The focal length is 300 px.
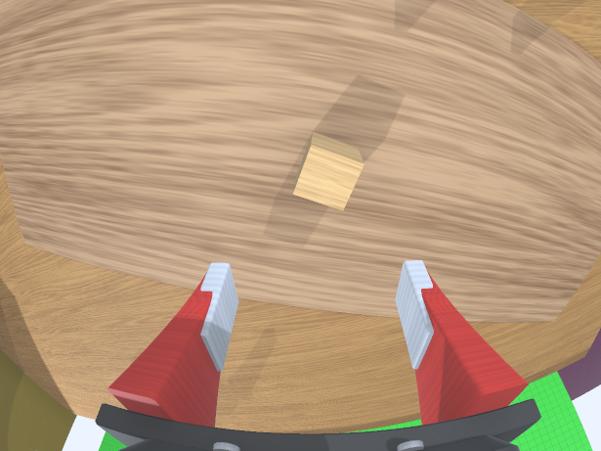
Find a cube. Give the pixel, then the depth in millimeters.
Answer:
(328,171), 138 millimeters

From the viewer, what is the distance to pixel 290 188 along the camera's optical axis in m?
0.17

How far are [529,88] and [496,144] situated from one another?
0.134ft

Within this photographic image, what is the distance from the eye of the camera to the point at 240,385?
297 millimetres

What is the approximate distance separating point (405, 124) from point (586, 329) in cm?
36.6

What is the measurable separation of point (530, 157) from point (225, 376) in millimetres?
332

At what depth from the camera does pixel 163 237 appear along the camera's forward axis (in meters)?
0.20

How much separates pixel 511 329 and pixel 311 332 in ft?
0.65

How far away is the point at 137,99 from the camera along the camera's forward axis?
0.15 meters

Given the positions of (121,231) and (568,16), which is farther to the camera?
(121,231)

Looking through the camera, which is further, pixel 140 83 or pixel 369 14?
pixel 140 83

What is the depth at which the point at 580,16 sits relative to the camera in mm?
97

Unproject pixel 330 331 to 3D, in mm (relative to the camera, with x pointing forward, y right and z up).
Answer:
(238, 24, -86)

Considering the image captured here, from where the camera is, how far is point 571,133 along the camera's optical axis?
0.14 m

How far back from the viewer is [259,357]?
10.39 inches

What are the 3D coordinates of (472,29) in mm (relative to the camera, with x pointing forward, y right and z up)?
(117, 88, 102)

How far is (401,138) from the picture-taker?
0.500 feet

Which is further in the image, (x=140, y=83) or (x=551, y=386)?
(x=551, y=386)
